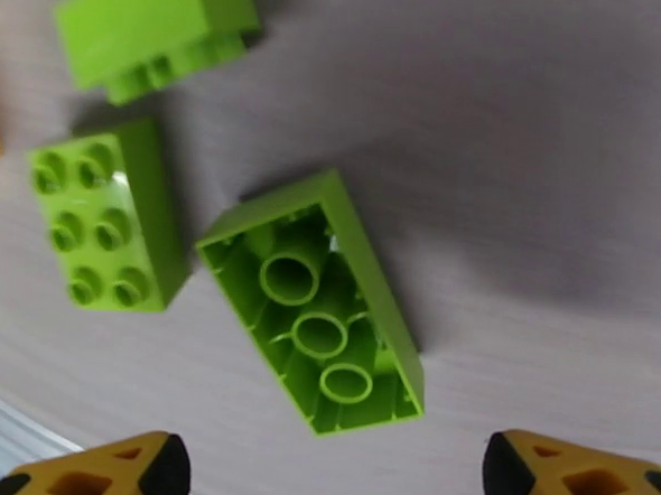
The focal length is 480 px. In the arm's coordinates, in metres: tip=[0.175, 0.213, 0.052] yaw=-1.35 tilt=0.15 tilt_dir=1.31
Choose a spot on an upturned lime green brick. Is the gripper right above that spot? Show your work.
Upturned lime green brick: at (314, 319)
Spot straight below the gripper: (367, 387)
Offset right in the image ≈ -0.014 m
Offset up in the image ≈ 0.017 m
Image right, in the arm's axes = (cos(yaw), sin(yaw)) = (cos(-1.35), sin(-1.35)) = (0.219, -0.976)
Image up, in the arm's axes = (-sin(yaw), cos(yaw)) = (0.976, 0.219)
Move = offset right × image right + offset up × image up = -0.014 × (0.219, -0.976) + 0.017 × (0.976, 0.219) = (0.014, 0.017) m
Goal = tip + move = (0.175, 0.213) + (0.014, 0.017) = (0.189, 0.230) m
Distance to move = √(0.014² + 0.017²) = 0.022 m
Lined up (within 0.02 m)? 0.022 ≥ 0.02, so no
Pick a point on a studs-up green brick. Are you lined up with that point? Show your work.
Studs-up green brick: at (108, 217)
Spot straight below the gripper: (367, 387)
Offset right in the image ≈ -0.061 m
Offset up in the image ≈ 0.042 m
Image right, in the arm's axes = (cos(yaw), sin(yaw)) = (cos(-1.35), sin(-1.35)) = (0.219, -0.976)
Image up, in the arm's axes = (-sin(yaw), cos(yaw)) = (0.976, 0.219)
Move = offset right × image right + offset up × image up = -0.061 × (0.219, -0.976) + 0.042 × (0.976, 0.219) = (0.028, 0.069) m
Goal = tip + move = (0.175, 0.213) + (0.028, 0.069) = (0.203, 0.282) m
Distance to move = √(0.028² + 0.069²) = 0.074 m
Lined up (within 0.02 m)? 0.074 ≥ 0.02, so no
